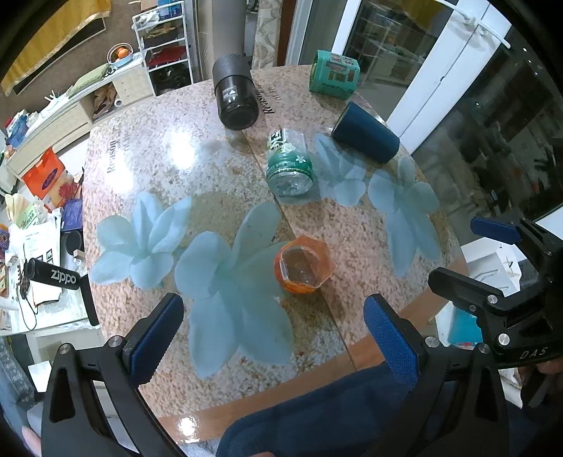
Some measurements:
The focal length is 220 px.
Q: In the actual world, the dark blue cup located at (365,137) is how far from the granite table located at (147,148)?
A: 38.2 centimetres.
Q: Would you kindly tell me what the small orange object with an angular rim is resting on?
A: It is resting on the speckled table with the flower pattern.
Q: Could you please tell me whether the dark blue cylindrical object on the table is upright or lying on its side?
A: Lying on its side
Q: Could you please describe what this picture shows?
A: A black gripper with blue pads reaches over a speckled table with a blue flower pattern, which holds several cups and cylindrical objects, with cluttered furniture around it.
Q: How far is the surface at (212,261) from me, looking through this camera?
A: 27.3 centimetres.
